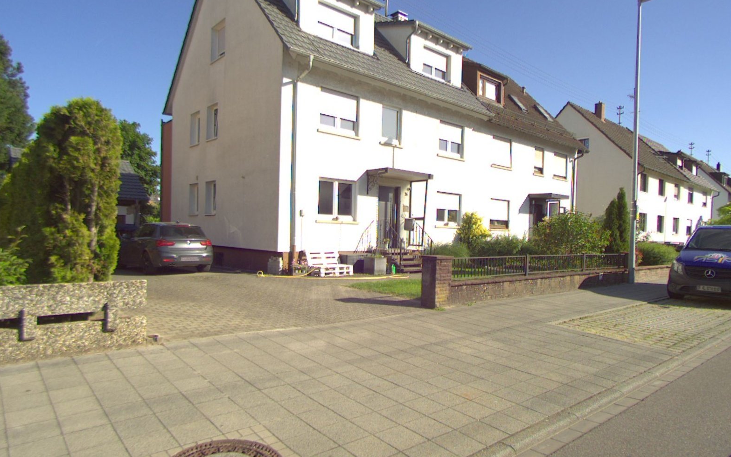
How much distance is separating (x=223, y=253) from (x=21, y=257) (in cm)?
1130

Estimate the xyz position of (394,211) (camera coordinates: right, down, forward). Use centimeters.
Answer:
(100, -58, 1639)

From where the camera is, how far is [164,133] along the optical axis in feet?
74.9

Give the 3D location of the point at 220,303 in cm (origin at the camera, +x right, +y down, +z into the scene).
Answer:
(-252, 125, 798)

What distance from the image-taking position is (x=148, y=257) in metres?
12.3

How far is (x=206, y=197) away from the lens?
17106mm

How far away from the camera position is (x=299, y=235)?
44.6ft

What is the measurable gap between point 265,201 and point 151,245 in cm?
332

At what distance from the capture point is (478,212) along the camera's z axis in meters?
18.7

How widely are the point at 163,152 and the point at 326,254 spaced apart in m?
13.2

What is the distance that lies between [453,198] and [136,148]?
81.3 feet

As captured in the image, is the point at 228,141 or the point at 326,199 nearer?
the point at 228,141

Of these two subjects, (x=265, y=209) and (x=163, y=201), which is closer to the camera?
(x=265, y=209)

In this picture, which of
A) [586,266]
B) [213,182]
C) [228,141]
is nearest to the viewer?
[586,266]

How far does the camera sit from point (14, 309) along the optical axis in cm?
436

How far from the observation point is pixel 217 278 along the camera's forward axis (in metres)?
11.5

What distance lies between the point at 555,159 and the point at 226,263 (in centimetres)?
1700

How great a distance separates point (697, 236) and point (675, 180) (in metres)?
29.9

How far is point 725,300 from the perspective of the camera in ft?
36.6

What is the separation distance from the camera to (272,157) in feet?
44.1

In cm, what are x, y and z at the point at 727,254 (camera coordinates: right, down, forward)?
(824, 57, 1066)

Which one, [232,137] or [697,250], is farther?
[232,137]

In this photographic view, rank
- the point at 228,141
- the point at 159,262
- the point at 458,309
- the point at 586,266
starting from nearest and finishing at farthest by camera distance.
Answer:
1. the point at 458,309
2. the point at 159,262
3. the point at 586,266
4. the point at 228,141
